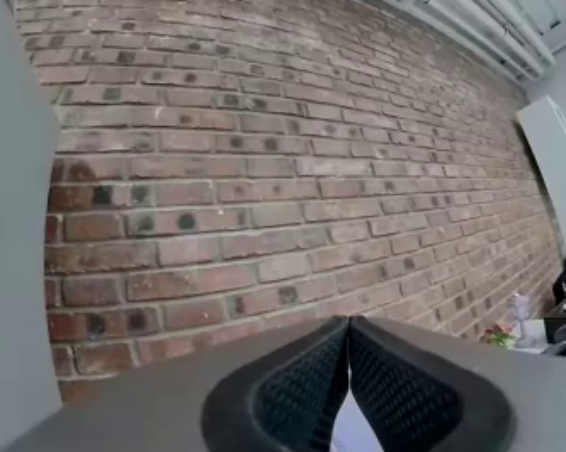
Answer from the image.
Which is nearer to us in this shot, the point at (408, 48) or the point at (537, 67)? the point at (408, 48)
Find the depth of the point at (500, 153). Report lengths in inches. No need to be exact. 41 inches
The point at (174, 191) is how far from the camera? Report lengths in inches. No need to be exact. 20 inches
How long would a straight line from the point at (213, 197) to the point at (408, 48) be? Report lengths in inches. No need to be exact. 47 inches
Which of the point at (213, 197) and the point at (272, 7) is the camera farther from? the point at (272, 7)
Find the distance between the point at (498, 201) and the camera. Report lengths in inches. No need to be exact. 36 inches
